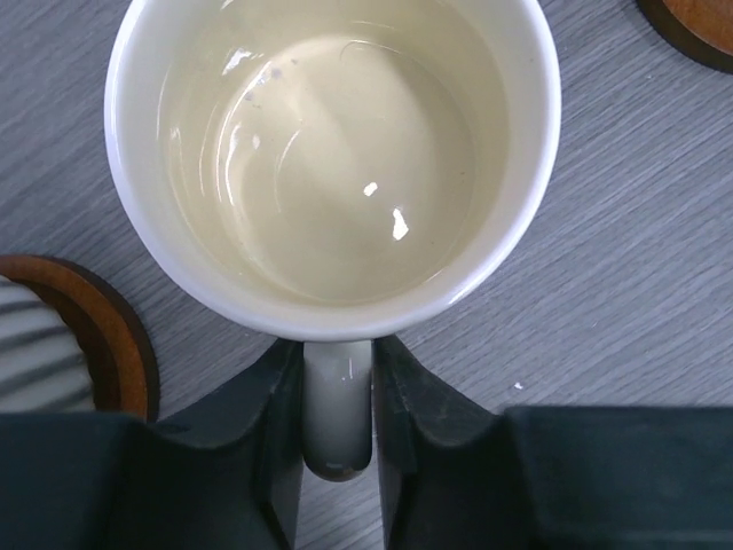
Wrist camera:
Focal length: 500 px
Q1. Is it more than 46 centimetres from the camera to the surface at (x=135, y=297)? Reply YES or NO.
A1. NO.

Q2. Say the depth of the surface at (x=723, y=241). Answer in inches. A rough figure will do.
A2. It's 7 inches away.

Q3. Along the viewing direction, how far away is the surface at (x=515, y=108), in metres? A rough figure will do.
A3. Somewhere near 0.11 metres.

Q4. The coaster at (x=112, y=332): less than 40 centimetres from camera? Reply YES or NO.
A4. YES.

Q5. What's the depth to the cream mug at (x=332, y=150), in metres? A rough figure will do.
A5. 0.13 metres or so.

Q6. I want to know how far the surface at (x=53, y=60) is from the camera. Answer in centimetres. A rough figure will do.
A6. The depth is 20 centimetres.

